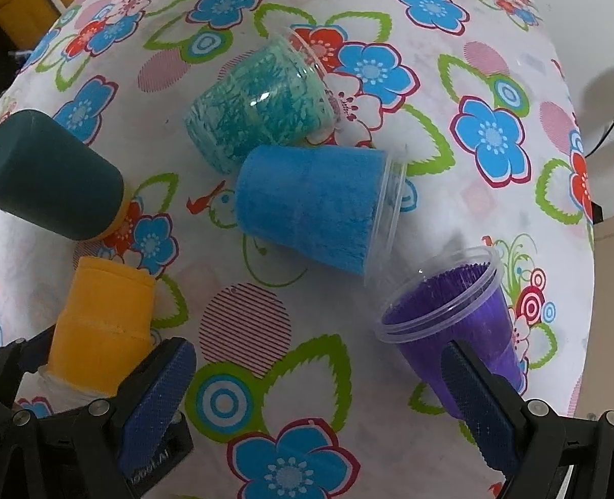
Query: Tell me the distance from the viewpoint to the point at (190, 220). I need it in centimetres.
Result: Close to 20.0 cm.
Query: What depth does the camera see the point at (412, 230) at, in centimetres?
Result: About 19.7 cm.
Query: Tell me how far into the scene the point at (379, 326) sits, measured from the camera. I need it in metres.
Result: I'd estimate 0.151 m.
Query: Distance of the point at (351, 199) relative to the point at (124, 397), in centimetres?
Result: approx 11.3 cm
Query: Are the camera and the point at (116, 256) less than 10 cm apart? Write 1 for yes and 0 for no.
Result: 0
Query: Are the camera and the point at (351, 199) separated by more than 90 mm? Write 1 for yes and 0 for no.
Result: 1
